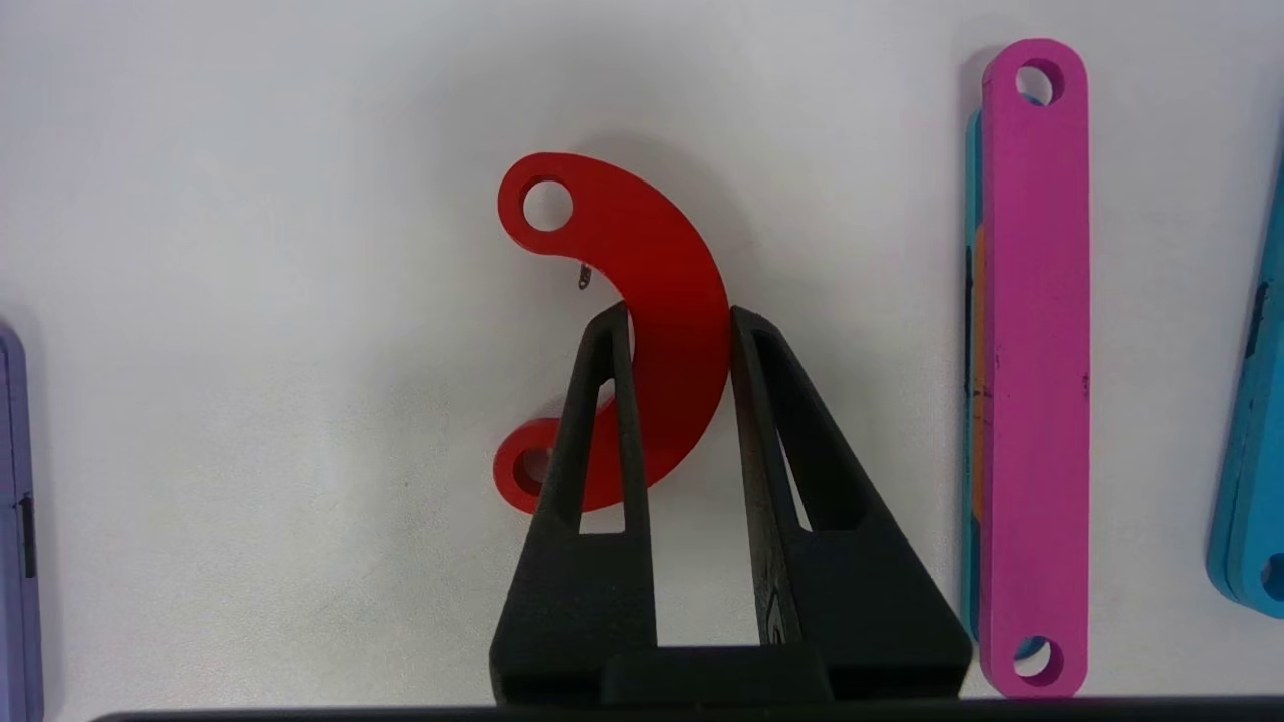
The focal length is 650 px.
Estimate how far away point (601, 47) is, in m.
0.14
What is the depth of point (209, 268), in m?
0.14
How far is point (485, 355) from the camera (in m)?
0.14
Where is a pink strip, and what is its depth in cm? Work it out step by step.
Location: (1036, 136)
Edge pixels: (988, 367), (1089, 368)
Span in the image = √((1089 - 988)² + (368 - 367)²) = 101 px
Actual span ≈ 2.0 cm
Depth = focal length · actual span / span in the image = 650 · 2.0 / 101 = 12.9 cm
